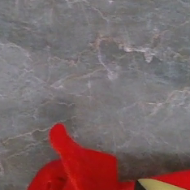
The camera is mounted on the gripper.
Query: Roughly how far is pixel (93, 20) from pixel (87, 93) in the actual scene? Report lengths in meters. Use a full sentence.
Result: Measured in 3D, the distance from pixel (93, 20) to pixel (87, 93) is 0.045 meters.
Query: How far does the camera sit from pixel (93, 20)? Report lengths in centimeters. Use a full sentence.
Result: From where the picture was taken, pixel (93, 20) is about 19.7 centimeters away.
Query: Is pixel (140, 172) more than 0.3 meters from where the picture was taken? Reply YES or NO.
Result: NO
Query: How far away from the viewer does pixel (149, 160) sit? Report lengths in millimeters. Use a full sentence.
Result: Seen from the camera, pixel (149, 160) lies at a depth of 196 millimeters.
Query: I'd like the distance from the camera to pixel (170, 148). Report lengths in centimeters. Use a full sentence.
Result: The camera is separated from pixel (170, 148) by 19.8 centimeters.
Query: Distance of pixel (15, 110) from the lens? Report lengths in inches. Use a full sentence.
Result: Pixel (15, 110) is at a depth of 7.4 inches.
